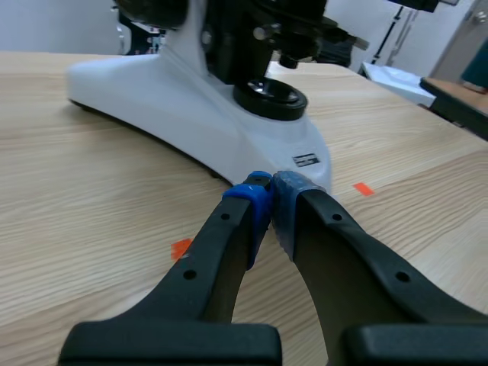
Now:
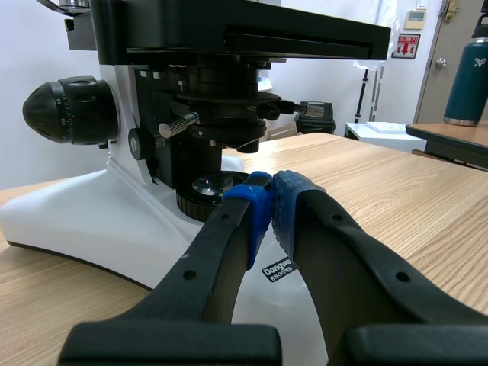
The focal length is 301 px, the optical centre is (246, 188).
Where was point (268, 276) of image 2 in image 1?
[296, 162]
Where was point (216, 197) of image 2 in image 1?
[268, 97]
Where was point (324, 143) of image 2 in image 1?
[341, 77]
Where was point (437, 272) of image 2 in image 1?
[407, 198]
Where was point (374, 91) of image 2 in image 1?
[401, 33]
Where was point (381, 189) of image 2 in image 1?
[383, 129]
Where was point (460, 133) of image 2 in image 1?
[468, 98]
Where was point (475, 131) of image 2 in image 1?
[482, 98]
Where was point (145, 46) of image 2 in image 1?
out of view
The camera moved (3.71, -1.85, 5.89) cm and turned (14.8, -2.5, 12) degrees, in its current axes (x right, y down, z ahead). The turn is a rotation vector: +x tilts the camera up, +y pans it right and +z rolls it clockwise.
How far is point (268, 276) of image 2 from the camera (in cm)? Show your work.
In image 1: (296, 162)
Lens distortion: small
Corrected for the turn = (296, 162) rotated by (-14.8, 2.5, -12) degrees = (312, 228)
Shift in y = 228 - 276 = -48 px
Pixels from centre = 228 - 188 = 40 px
Depth = (focal length * move down - pixels from centre * move ahead) / shift = (301 * (-1.85) - 40 * 5.89) / (-48) = (-556.85 - 235.6) / (-48) = -792.45 / (-48) = 16.5 cm
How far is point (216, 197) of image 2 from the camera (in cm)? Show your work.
In image 1: (268, 97)
Lens distortion: small
Corrected for the turn = (268, 97) rotated by (-14.8, 2.5, -12) degrees = (269, 173)
Shift in x = 269 - 216 = 53 px
Pixels from centre = 269 - 246 = 23 px
Depth = (focal length * move right - pixels from centre * move ahead) / shift = (301 * 3.71 - 23 * 5.89) / 53 = (1116.71 - 135.47) / 53 = 981.24 / 53 = 18.5 cm
